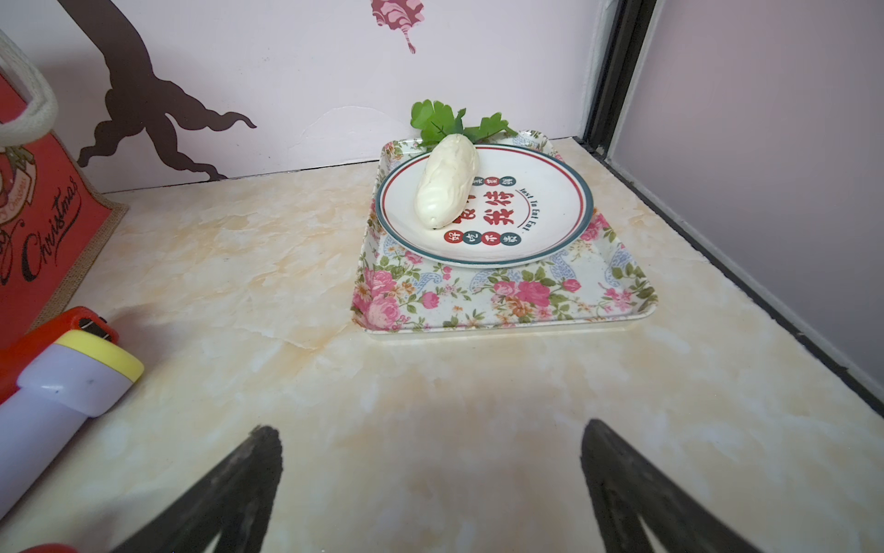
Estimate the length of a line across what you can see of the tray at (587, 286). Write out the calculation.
Real span ≈ 22.2 cm
Edges: (358, 266), (647, 279)
Apparent span = √((647 − 358)² + (279 − 266)²) = 289 px
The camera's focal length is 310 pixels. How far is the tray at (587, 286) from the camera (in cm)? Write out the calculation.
Distance from the camera = focal length × real span ÷ apparent span = 310 × 22.2 ÷ 289 = 23.8 cm
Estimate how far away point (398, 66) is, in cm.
41.9
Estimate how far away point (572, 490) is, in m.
0.156
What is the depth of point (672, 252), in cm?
26.7
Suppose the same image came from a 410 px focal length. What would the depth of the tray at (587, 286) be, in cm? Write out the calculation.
Distance from the camera = focal length × real span ÷ apparent span = 410 × 22.2 ÷ 289 = 31.5 cm
